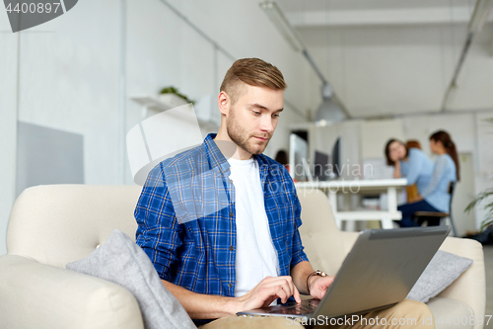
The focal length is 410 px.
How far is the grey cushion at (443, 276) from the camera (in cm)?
167.3
